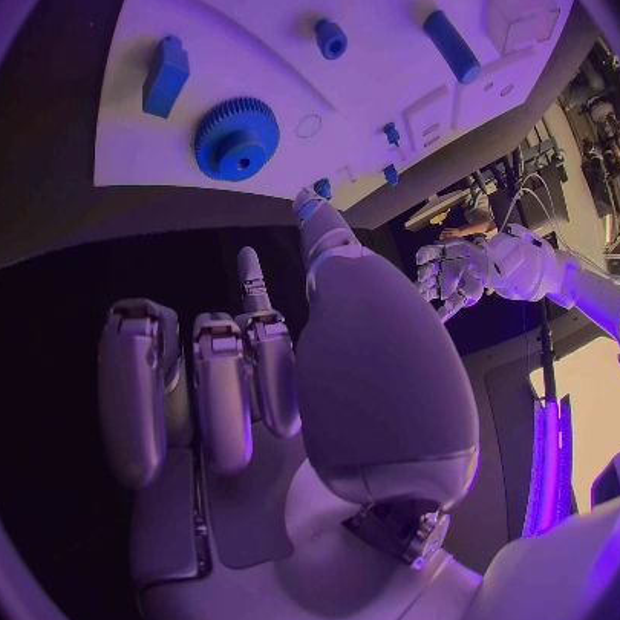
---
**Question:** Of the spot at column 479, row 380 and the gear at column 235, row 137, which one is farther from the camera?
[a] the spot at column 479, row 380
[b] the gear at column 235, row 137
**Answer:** [a] the spot at column 479, row 380

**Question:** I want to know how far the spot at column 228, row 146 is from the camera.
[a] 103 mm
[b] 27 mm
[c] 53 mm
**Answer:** [a] 103 mm

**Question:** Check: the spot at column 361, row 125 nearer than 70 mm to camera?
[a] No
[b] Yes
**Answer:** [a] No

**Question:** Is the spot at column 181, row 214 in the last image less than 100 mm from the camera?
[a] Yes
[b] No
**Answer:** [b] No

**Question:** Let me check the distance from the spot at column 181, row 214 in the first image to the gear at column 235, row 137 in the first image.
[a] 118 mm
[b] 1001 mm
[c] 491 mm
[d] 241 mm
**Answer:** [a] 118 mm

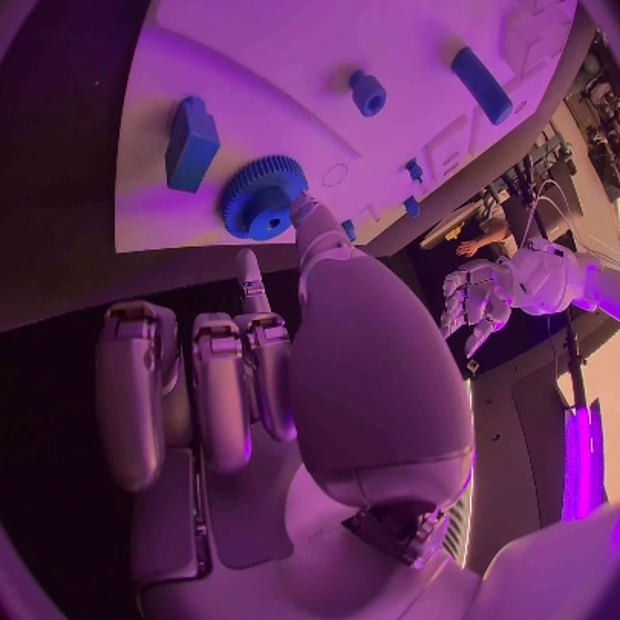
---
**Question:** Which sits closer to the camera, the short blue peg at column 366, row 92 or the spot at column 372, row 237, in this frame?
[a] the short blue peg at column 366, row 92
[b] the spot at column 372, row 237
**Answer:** [a] the short blue peg at column 366, row 92

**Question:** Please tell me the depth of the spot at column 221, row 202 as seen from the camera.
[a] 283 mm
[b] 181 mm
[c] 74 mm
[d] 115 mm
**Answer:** [d] 115 mm

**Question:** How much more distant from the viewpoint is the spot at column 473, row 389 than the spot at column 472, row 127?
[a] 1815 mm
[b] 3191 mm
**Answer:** [a] 1815 mm

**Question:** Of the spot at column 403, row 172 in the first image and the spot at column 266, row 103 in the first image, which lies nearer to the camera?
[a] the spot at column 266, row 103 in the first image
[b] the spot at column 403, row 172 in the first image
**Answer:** [a] the spot at column 266, row 103 in the first image

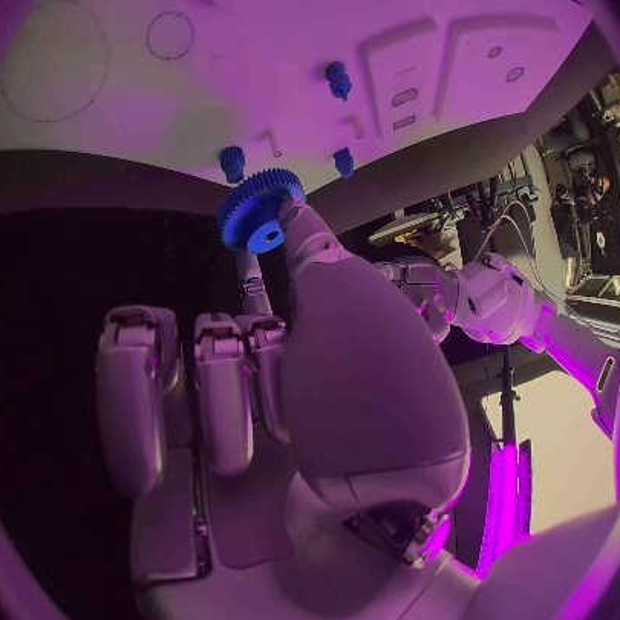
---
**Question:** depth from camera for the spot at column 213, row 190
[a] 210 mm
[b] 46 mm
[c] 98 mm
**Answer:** [a] 210 mm

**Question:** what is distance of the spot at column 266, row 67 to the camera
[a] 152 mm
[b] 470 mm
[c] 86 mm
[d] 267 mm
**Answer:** [c] 86 mm

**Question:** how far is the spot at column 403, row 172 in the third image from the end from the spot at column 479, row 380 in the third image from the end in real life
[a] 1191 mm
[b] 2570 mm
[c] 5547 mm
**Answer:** [b] 2570 mm

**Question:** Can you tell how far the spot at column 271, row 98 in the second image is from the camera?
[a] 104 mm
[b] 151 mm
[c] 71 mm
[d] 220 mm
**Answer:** [c] 71 mm

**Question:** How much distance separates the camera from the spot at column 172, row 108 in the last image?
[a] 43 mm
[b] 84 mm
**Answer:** [b] 84 mm

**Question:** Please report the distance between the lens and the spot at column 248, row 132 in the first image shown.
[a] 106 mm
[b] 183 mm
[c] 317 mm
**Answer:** [a] 106 mm

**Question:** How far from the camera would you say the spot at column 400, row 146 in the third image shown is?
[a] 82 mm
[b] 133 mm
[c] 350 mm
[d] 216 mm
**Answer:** [d] 216 mm

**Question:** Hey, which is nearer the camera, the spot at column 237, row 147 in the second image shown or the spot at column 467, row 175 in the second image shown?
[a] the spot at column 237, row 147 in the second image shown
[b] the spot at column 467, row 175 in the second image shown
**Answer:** [a] the spot at column 237, row 147 in the second image shown

